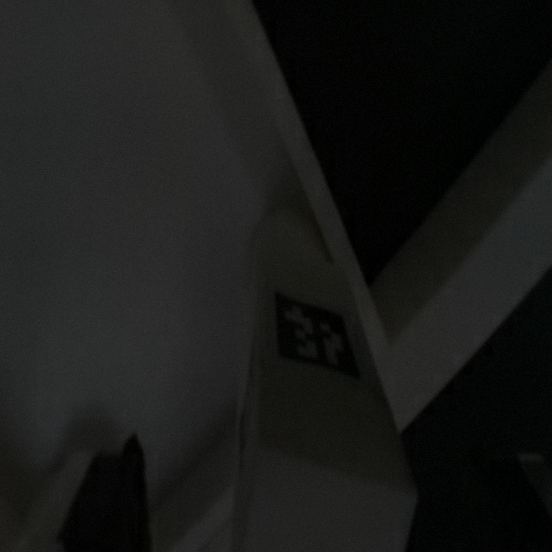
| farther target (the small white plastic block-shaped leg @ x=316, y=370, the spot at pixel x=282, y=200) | The spot at pixel x=282, y=200. |
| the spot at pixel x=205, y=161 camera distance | 149 mm. |
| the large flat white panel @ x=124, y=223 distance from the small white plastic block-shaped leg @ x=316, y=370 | 95 mm. |
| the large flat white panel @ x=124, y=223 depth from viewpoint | 152 mm. |
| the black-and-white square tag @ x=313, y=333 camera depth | 101 mm. |
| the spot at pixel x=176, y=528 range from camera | 164 mm. |
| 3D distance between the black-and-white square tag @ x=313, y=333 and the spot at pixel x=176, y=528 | 97 mm. |
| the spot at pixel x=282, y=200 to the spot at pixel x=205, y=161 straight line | 31 mm. |
